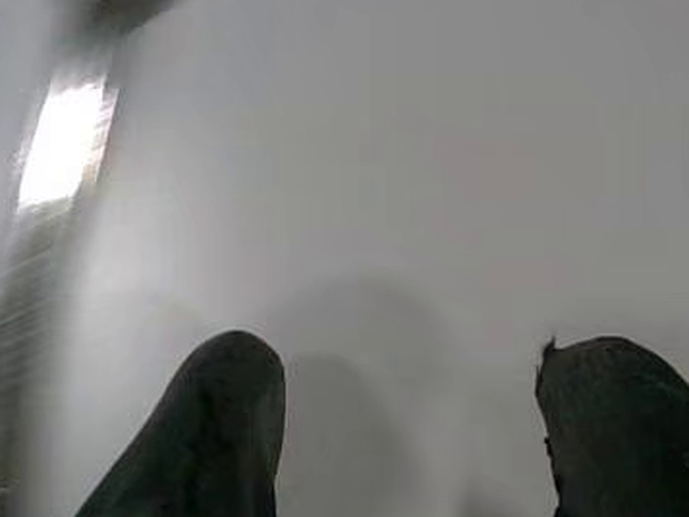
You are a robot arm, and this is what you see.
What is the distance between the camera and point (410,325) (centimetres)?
Estimated at 13.8 centimetres.
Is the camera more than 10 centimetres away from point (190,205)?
Yes.
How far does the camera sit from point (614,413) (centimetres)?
Its depth is about 7.7 centimetres.
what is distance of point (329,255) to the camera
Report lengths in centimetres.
13.9 centimetres or so.
